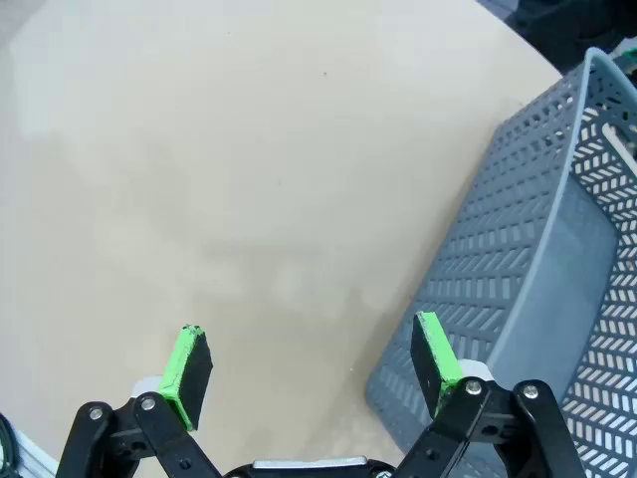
Prompt: does the camera sit more than 3.3 in from the matching grey basket located at (537, 260)
Response: Yes.

Prompt: Would pixel (177, 40) be farther from the viewpoint than pixel (402, 376)?
Response: Yes.

Prompt: which of pixel (473, 408) and pixel (176, 50) does the camera see from farther away
Reply in plain English.
Response: Pixel (176, 50) is the more distant one.

Prompt: Let me know the depth of pixel (87, 35). Reply in plain English.
Response: 9.2 in.

Prompt: Give the depth of pixel (439, 110) relative to the camera. Reply in plain English.
Response: Close to 11.0 in.

Prompt: Where along the depth axis is pixel (226, 382), counting from the camera? Reply in plain English.
Response: 9.3 in or so.

Prompt: What's the length of the vector from the matching grey basket located at (537, 260) to pixel (87, 35)? Reply in plain English.
Response: It's about 14.6 in.

